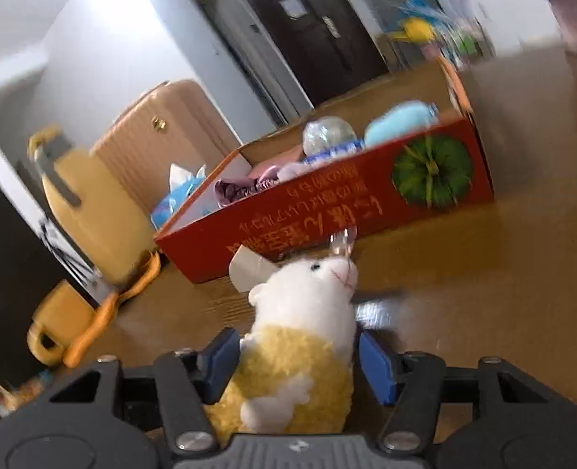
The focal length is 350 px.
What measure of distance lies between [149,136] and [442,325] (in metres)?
0.596

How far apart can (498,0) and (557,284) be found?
5.154ft

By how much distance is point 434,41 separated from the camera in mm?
1989

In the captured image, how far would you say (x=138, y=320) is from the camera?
41.1cm

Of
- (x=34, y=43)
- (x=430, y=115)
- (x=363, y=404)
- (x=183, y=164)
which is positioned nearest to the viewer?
(x=363, y=404)

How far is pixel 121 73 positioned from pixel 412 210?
10.840 feet

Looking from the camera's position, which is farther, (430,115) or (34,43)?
(34,43)

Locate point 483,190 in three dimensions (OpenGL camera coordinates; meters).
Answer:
(0.136, 0.032, -0.219)

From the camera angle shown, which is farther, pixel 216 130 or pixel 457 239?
pixel 216 130

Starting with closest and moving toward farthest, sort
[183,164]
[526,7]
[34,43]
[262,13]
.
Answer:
1. [183,164]
2. [526,7]
3. [34,43]
4. [262,13]

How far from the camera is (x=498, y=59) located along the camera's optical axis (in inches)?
18.54

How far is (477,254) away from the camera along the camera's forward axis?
0.195 meters

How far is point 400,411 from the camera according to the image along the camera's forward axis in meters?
0.064

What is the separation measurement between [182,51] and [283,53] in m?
2.232

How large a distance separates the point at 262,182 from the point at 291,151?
0.086m

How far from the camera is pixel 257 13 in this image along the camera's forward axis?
4158mm

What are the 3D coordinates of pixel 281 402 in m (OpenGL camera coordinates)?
(-0.003, -0.060, -0.116)

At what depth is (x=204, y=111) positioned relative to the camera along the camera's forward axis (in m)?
0.651

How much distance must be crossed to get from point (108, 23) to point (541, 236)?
136.70 inches

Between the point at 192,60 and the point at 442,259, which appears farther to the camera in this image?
the point at 192,60

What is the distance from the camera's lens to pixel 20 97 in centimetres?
304.9

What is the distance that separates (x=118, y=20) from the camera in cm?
243.8

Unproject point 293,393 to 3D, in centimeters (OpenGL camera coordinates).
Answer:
(0.2, -5.7, -11.7)
